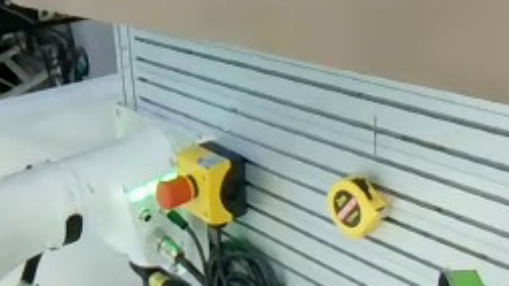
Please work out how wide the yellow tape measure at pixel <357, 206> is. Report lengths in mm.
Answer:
about 60 mm
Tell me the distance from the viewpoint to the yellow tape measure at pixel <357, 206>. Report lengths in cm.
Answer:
about 71.3 cm
